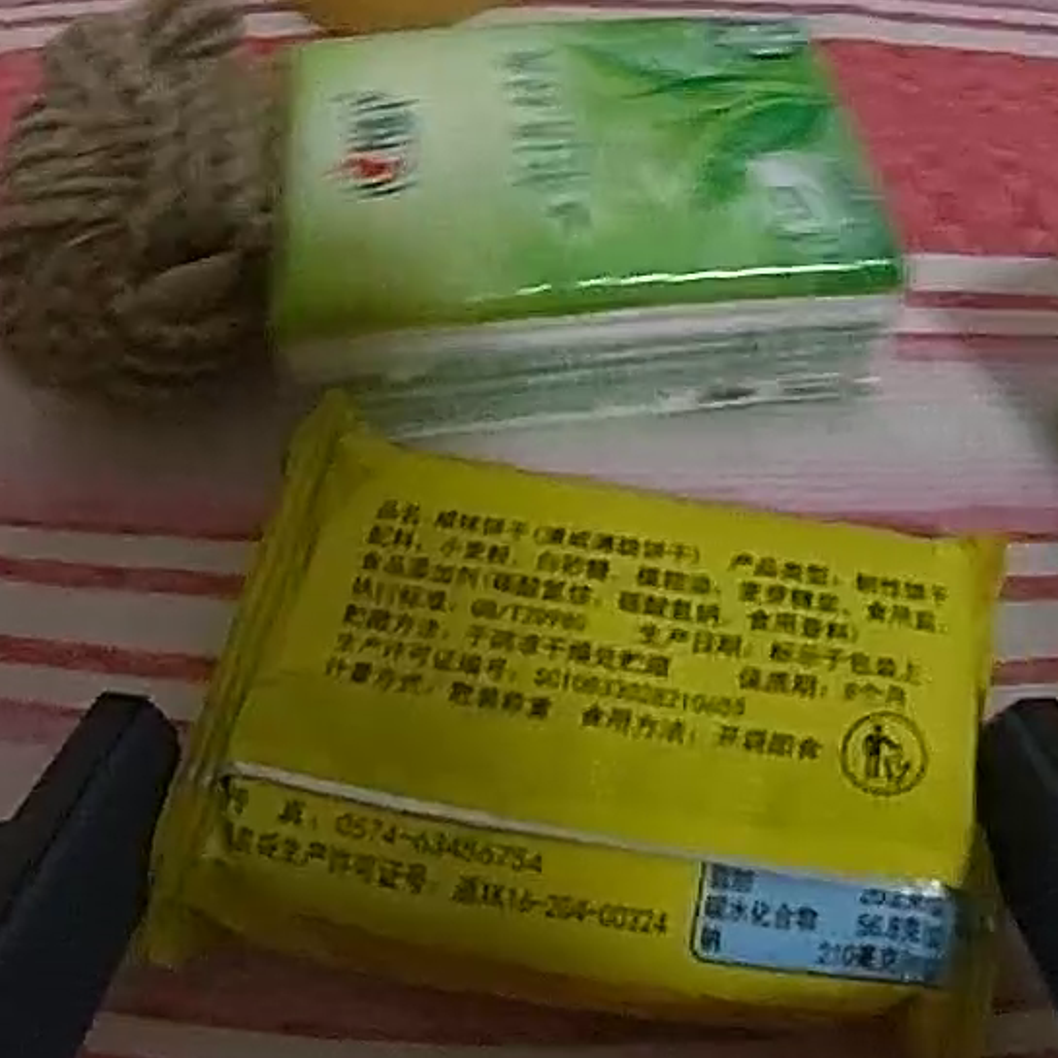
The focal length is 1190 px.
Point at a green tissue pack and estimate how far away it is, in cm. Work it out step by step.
Position in the image: (532, 214)
Endpoints: (278, 243), (875, 188)
Size in pixels = √((875 - 278)² + (243 - 188)²) = 600 px
Physical size ≈ 7.1 cm
Distance from the camera = focal length × physical size / size in pixels = 1190 × 7.1 / 600 = 14.1 cm
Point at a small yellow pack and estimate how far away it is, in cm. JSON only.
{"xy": [521, 730], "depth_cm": 10.2}
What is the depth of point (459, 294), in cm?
13.0
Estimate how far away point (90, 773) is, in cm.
9.3
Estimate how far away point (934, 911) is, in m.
0.095
